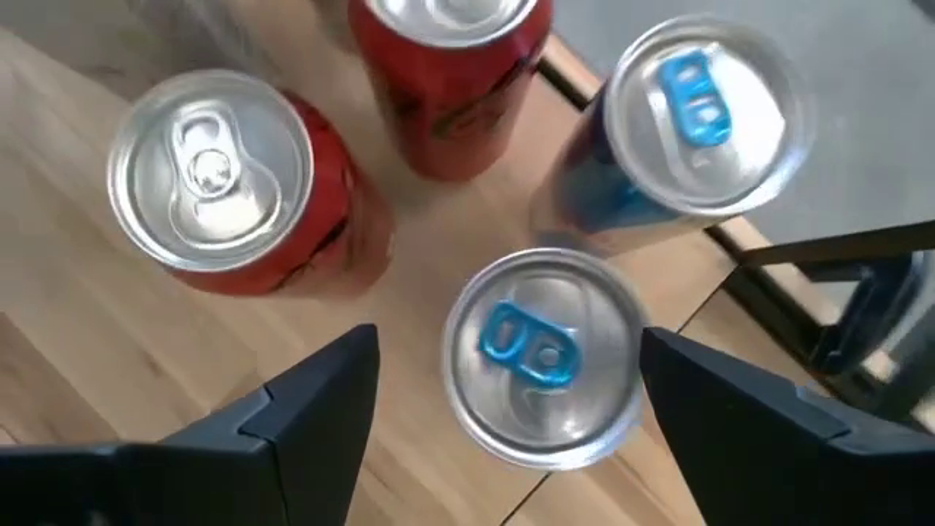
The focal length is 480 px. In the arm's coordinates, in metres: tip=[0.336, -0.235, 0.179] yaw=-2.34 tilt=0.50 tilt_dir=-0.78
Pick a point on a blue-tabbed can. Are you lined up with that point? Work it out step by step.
Blue-tabbed can: pixel (544, 355)
Where the gripper would land: (518, 344)
Error right in the image ≈ 0.006 m
Error up in the image ≈ -0.002 m
Image right, in the arm's axes = (cos(yaw), sin(yaw)) = (cos(-2.34), sin(-2.34)) = (-0.696, -0.718)
Image up, in the arm's axes = (-sin(yaw), cos(yaw)) = (0.718, -0.696)
Move = error right × image right + error up × image up = 0.006 × (-0.696, -0.718) + (-0.002) × (0.718, -0.696) = (-0.006, -0.003) m
New position = tip + move = (0.336, -0.235) + (-0.006, -0.003) = (0.330, -0.238) m
Length of the move = √((-0.006)² + (-0.003)²) = 0.007 m
Lined up (within 0.02 m)? 0.007 < 0.02, so yes
